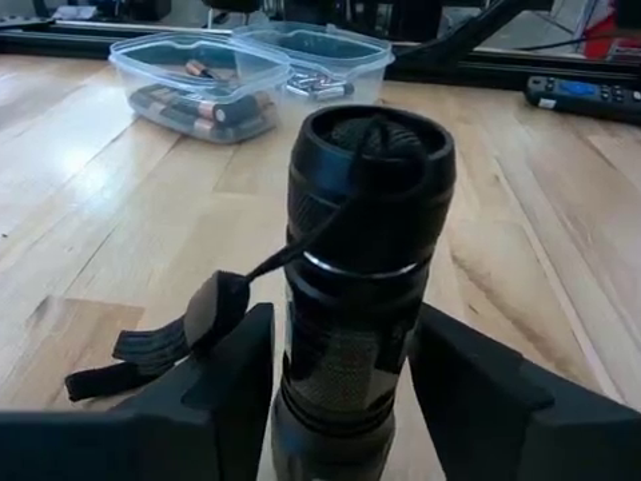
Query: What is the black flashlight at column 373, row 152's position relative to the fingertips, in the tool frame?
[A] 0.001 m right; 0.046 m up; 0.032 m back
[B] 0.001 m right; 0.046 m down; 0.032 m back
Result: [A]
